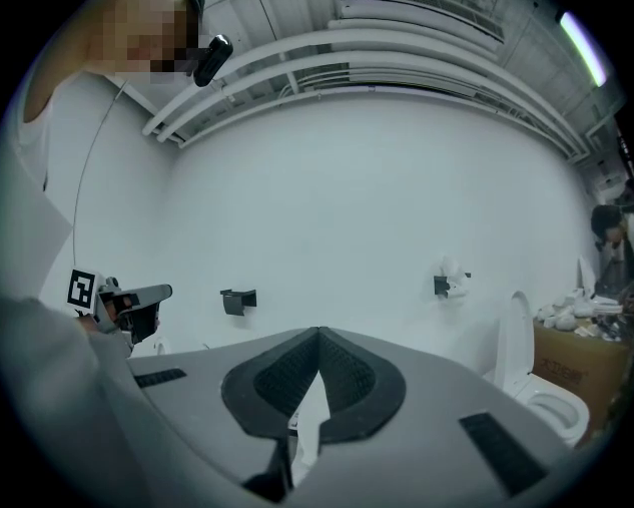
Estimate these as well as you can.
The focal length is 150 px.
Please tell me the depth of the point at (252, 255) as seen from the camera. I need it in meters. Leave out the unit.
0.841
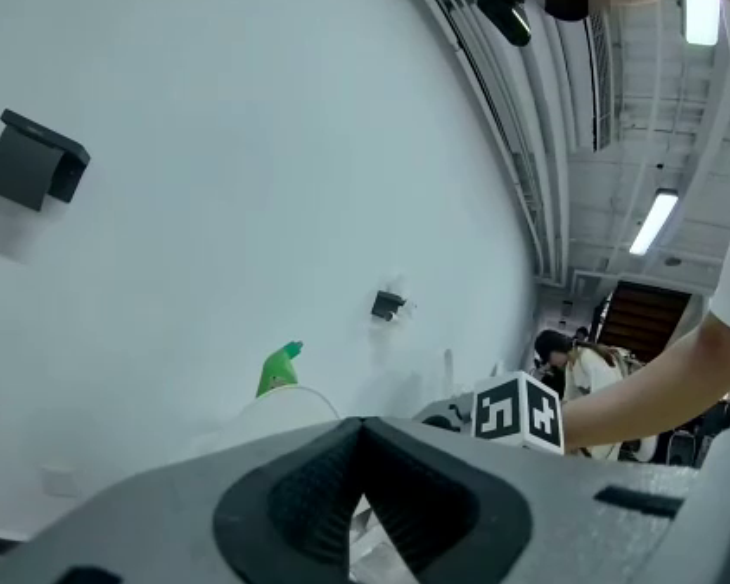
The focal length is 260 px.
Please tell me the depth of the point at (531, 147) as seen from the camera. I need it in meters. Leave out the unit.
1.704
